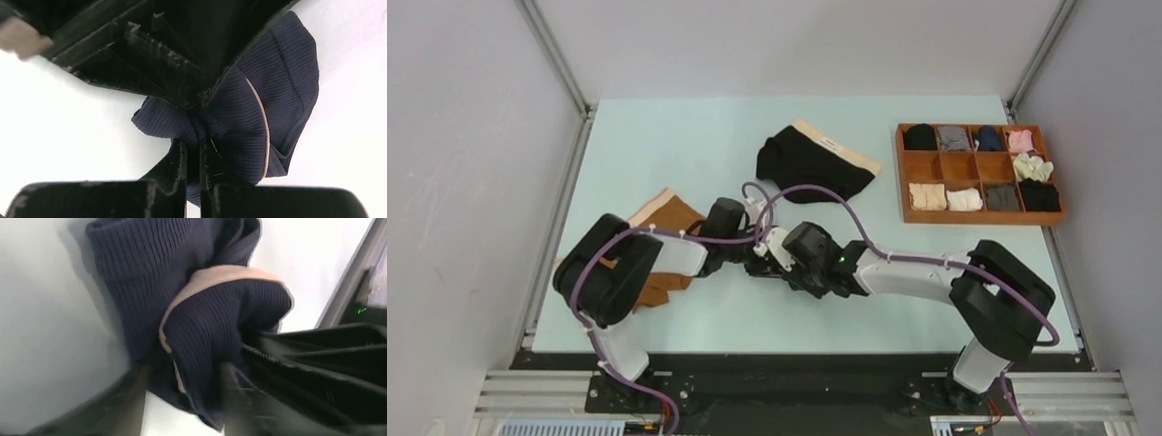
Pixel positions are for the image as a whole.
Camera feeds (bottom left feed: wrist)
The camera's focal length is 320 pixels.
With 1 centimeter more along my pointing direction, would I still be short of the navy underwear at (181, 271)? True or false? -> True.
